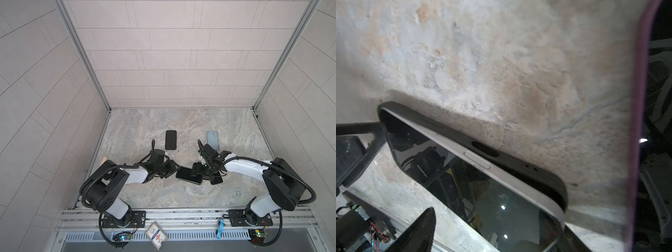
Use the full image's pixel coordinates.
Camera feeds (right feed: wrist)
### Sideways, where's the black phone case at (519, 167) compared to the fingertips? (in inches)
Right by 0.8 in

